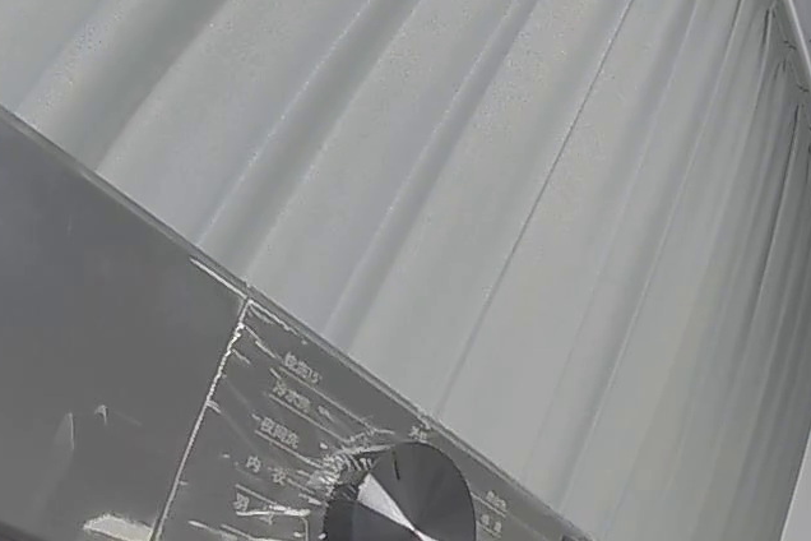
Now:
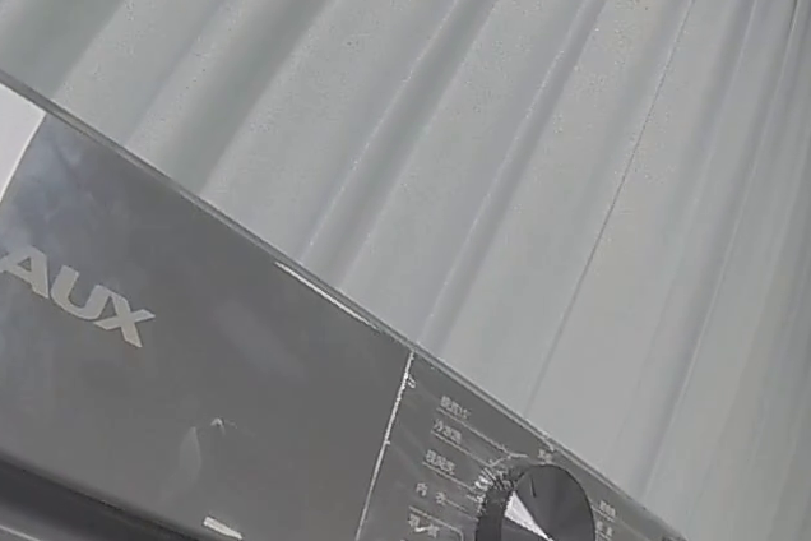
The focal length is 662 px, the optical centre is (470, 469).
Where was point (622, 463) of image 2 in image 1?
[537, 467]
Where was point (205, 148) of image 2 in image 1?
[107, 117]
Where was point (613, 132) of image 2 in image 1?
[542, 128]
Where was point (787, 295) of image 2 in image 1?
[713, 304]
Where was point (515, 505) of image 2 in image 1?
[373, 489]
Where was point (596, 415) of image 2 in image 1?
[513, 416]
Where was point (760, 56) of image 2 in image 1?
[696, 65]
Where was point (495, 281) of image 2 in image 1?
[411, 273]
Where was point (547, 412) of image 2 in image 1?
[462, 412]
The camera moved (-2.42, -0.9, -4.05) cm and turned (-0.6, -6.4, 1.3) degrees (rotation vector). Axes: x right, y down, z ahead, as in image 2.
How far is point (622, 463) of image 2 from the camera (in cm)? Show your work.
In image 1: (537, 467)
Lens distortion: small
With the camera's turn undone = (537, 467) rotated by (0.6, 6.4, -1.3) degrees = (613, 458)
Disparity in x = 613 - 622 = -9 px, too small to triangulate
Estimated depth ≈ 122.6 cm
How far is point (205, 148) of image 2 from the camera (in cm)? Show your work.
In image 1: (107, 117)
Lens distortion: too large to triangulate
Estimated depth ≈ 65.6 cm
